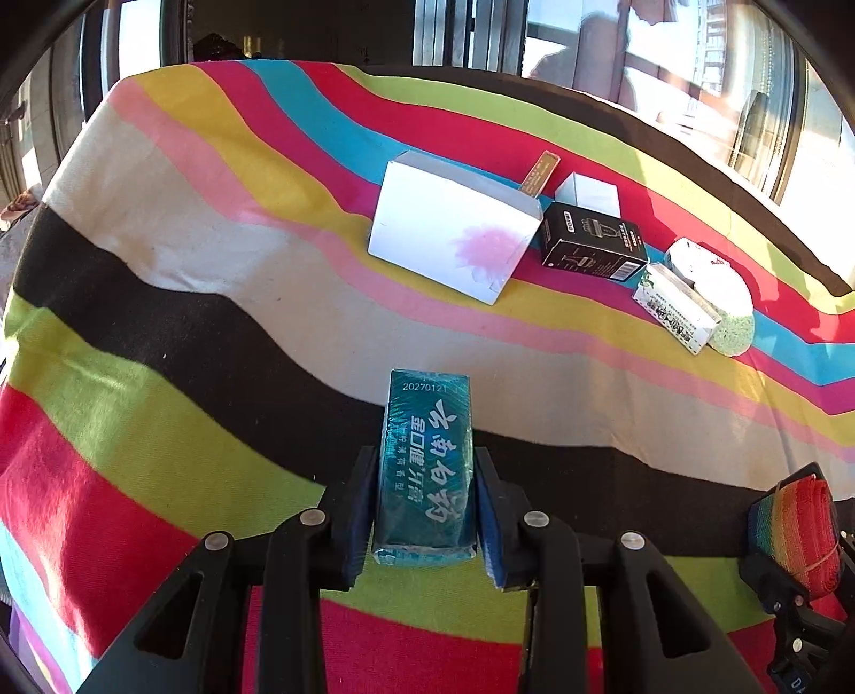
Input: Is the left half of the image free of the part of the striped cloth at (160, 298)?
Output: No.
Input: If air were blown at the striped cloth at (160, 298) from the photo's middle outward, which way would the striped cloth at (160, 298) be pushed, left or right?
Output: Left.
